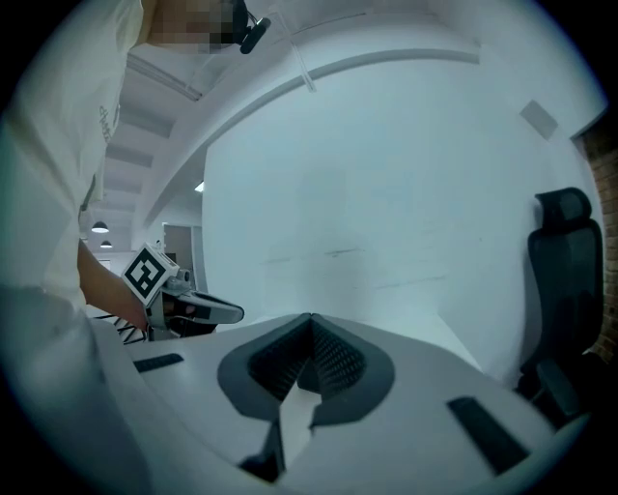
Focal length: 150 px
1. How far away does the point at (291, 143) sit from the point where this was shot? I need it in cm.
About 66.0cm from the camera.
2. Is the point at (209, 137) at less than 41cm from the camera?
No.
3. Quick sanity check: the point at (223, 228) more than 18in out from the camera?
Yes.
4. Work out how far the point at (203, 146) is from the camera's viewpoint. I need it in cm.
That's 99.1cm.
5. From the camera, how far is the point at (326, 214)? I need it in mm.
589mm from the camera.
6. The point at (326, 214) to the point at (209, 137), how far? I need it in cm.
I'd say 126.5cm.
